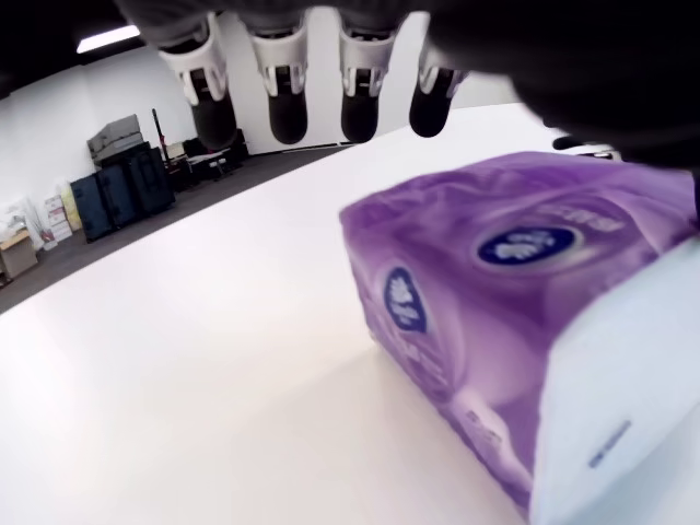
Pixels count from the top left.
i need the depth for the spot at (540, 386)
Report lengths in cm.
7.1 cm.
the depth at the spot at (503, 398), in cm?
8.7 cm.
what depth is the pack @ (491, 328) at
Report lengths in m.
0.083 m.
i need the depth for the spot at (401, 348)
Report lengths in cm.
14.9 cm.
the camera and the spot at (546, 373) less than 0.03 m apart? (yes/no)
No.
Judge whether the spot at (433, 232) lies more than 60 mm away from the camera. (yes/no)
Yes.
